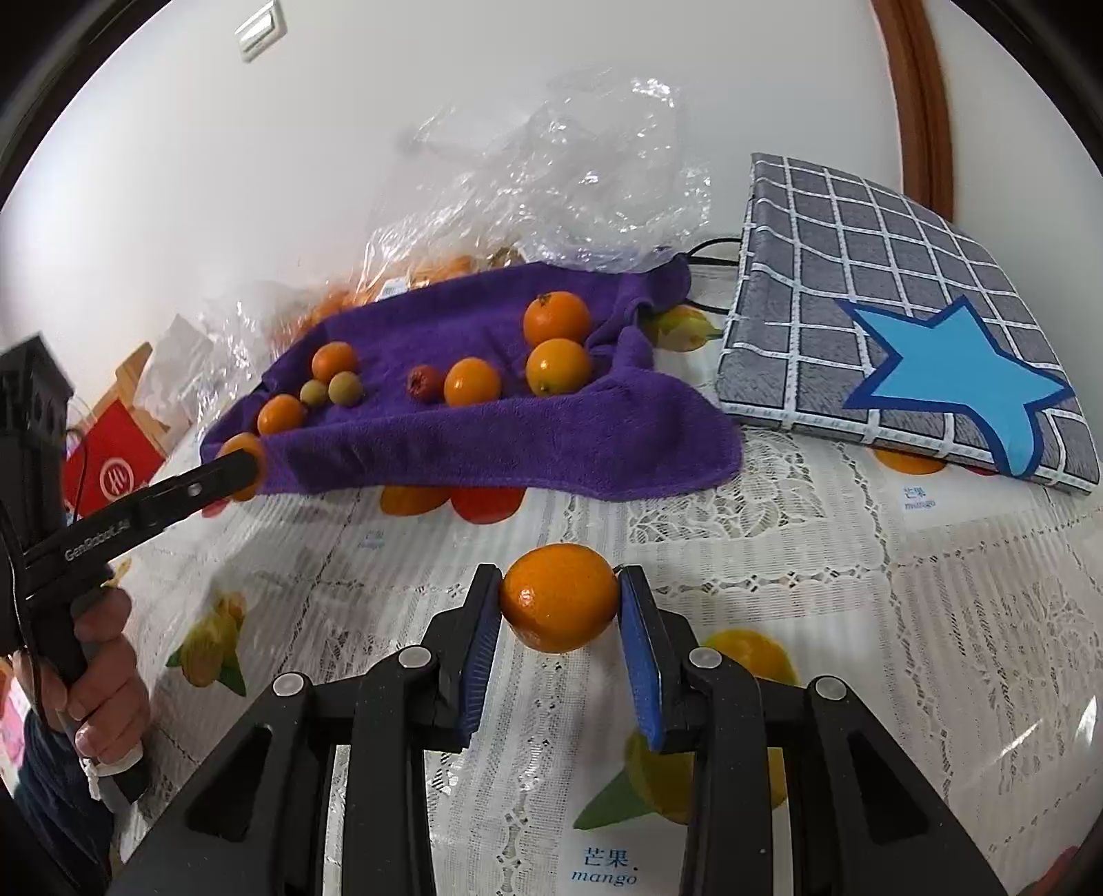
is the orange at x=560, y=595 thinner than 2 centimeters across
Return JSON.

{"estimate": false}

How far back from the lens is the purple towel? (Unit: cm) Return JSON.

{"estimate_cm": 16.1}

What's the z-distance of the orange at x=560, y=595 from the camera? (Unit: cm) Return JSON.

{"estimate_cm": 10.5}

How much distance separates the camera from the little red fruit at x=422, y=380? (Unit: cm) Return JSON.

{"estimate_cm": 24.7}

